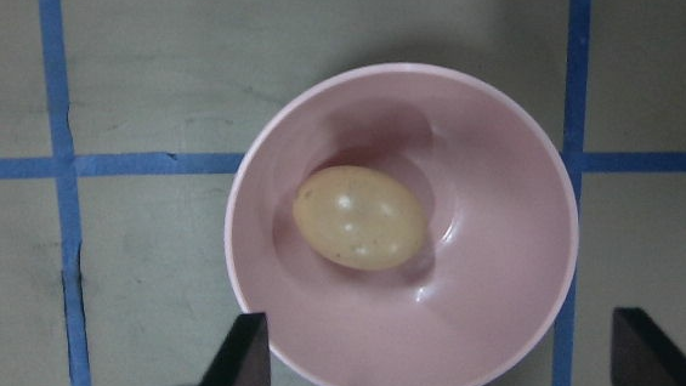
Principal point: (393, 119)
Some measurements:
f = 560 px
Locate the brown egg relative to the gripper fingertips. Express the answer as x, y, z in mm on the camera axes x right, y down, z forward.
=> (-26, -17, 74)
